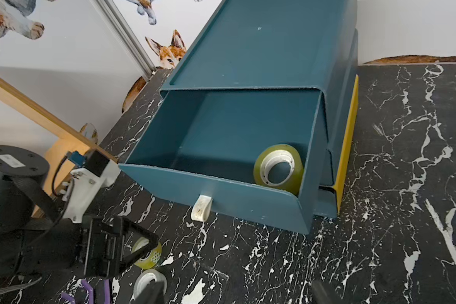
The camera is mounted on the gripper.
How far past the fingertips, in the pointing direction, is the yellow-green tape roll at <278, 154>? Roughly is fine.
Still 6in.
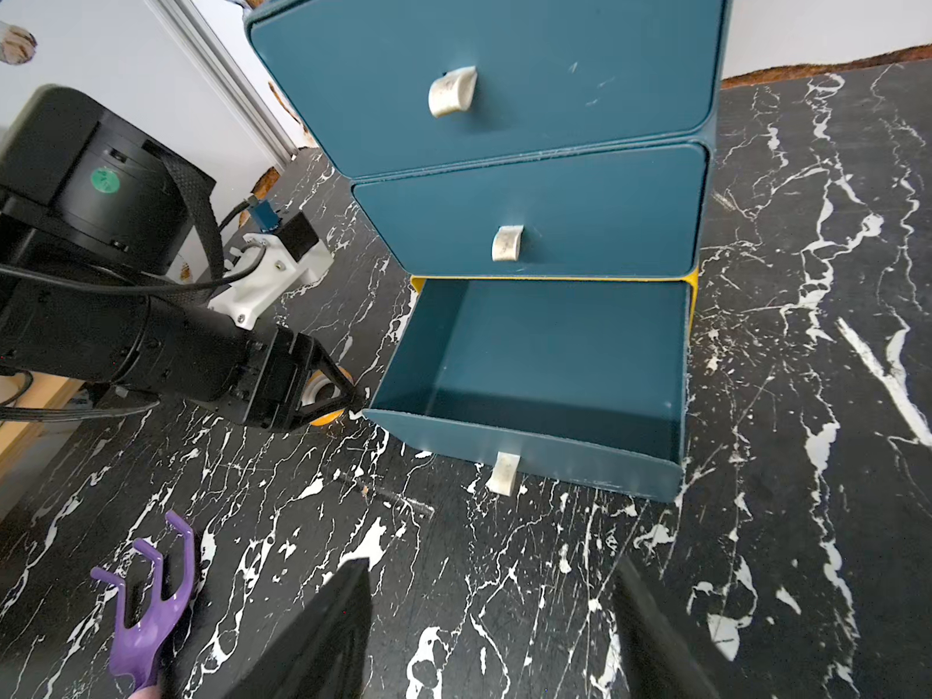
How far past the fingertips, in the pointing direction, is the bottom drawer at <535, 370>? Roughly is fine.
Still 8in.
